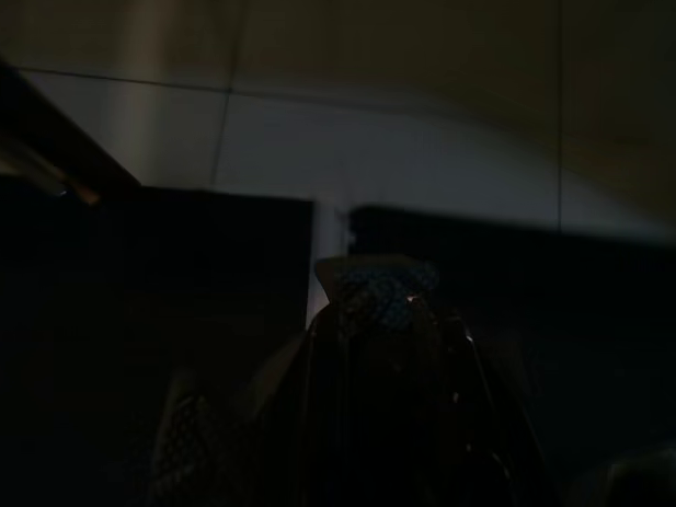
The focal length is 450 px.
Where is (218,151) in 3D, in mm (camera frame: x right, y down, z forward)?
(-204, -175, 762)

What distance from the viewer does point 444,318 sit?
0.088 metres

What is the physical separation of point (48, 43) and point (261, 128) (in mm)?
429

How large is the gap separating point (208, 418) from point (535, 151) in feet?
2.786

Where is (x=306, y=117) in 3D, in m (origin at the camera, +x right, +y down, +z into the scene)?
(-0.056, -0.242, 0.791)

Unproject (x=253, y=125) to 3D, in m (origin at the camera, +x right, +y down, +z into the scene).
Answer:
(-0.147, -0.225, 0.780)

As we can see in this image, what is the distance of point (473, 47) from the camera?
84.6cm

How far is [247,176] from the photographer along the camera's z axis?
0.751 metres

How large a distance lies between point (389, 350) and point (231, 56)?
848 millimetres

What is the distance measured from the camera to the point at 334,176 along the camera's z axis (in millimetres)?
760

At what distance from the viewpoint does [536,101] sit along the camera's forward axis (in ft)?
2.717

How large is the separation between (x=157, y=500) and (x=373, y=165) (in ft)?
2.396

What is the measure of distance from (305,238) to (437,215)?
0.228 m

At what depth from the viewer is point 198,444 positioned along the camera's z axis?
0.075 m

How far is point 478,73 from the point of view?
835mm

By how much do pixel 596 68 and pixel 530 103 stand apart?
158 mm

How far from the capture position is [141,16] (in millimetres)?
824

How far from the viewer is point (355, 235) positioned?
729 mm
